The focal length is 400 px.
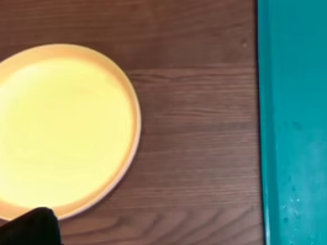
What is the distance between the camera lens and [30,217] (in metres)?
0.096

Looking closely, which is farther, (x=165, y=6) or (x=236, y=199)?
(x=165, y=6)

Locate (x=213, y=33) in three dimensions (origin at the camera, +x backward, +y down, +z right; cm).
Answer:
(-47.2, -10.6, 6.0)

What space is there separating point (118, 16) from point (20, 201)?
0.749ft

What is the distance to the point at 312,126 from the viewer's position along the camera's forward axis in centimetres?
42.0

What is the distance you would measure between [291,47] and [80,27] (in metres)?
0.251

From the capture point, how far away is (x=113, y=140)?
1.446 feet

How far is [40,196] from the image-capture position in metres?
0.439

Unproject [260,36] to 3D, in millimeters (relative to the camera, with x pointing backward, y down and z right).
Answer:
(-445, -99, 111)

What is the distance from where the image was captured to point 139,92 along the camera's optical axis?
46.5 cm

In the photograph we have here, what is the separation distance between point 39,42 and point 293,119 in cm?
30.8

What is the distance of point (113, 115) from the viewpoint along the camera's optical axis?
0.448 m

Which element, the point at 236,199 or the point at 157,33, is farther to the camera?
the point at 157,33

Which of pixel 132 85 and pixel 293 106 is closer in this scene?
pixel 293 106

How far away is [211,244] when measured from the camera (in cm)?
40.7

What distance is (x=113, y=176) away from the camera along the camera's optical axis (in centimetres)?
42.8

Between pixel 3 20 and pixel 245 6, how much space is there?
0.948 feet

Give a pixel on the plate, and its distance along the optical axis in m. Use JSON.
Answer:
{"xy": [46, 129], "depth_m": 0.459}
